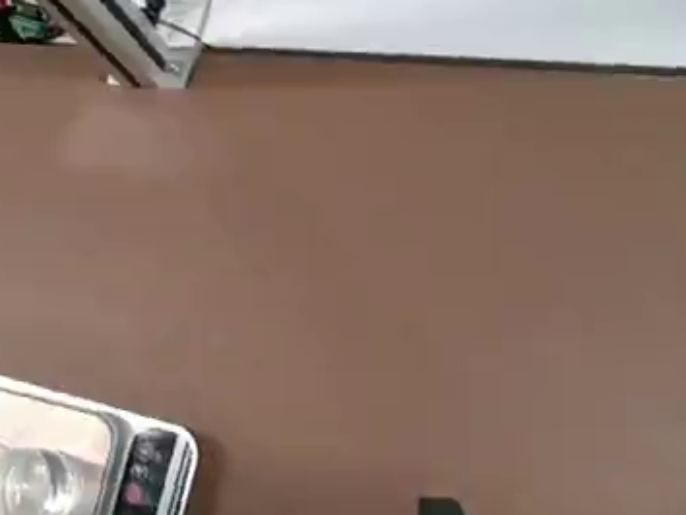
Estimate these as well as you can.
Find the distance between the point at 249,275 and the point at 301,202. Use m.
0.068 m.
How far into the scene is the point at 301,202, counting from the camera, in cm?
56.3 cm.
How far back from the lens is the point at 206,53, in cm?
62.1 cm.
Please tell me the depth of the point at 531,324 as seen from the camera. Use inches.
20.0 in.
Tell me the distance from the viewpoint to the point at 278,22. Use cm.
61.9 cm.
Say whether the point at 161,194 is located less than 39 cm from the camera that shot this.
No.
